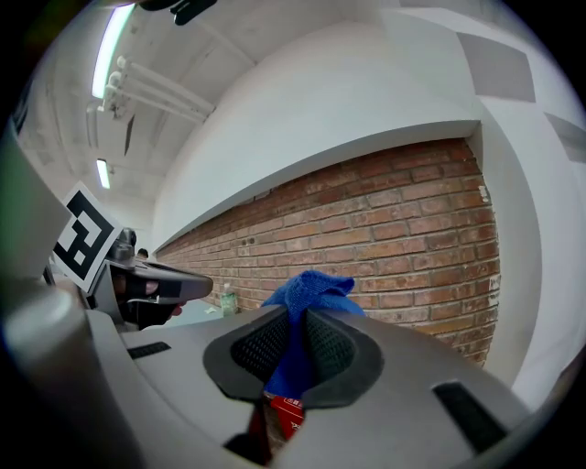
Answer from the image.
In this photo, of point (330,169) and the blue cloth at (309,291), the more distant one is point (330,169).
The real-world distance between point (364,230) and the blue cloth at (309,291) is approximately 17.5 in.
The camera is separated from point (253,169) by 23.3 in.
